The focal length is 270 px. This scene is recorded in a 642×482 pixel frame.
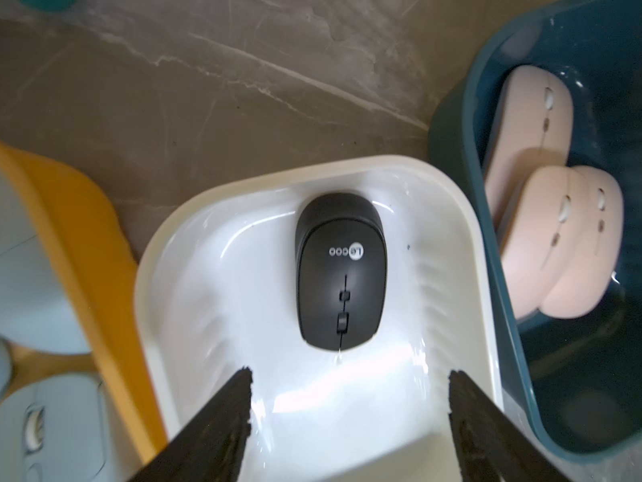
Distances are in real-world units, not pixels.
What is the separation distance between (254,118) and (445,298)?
6.41 inches

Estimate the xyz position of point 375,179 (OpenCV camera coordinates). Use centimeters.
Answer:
(3.2, -3.3, 15.2)

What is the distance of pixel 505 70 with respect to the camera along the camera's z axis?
164mm

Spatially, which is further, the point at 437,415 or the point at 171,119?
the point at 437,415

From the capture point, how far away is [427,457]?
0.205 metres

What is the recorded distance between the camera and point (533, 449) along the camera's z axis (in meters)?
0.058

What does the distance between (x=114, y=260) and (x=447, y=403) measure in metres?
0.234

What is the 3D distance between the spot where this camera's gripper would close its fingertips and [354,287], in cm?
7.3

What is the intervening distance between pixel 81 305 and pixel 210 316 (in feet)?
0.236

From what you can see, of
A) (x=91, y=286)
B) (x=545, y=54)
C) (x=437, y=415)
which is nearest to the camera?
(x=91, y=286)

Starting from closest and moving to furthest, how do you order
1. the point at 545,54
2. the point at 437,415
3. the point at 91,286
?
the point at 91,286 → the point at 545,54 → the point at 437,415

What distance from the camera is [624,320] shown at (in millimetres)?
201

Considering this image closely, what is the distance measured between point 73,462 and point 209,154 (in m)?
0.172

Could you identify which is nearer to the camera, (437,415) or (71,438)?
(71,438)

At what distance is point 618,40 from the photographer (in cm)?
14.3

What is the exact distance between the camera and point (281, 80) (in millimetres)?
175

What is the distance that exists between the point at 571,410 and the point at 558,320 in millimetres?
62

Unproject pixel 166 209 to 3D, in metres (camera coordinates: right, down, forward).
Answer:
(-0.095, -0.019, 0.178)

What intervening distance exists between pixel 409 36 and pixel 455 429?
21.1 centimetres

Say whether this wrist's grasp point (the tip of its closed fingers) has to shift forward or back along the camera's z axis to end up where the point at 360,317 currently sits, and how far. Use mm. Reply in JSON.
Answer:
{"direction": "forward", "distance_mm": 77}

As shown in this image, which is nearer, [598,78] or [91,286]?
[91,286]

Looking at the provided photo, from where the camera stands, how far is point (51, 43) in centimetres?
16.3

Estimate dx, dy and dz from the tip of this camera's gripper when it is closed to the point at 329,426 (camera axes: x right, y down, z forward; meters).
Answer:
(-0.002, 0.081, 0.107)

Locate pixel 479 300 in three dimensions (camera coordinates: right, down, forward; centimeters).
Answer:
(8.3, 2.9, 13.4)

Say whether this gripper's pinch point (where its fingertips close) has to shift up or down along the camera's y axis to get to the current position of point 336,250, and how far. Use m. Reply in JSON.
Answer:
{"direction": "up", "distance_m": 0.043}

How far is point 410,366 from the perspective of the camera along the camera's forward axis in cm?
20.4

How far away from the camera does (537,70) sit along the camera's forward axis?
16.7 centimetres
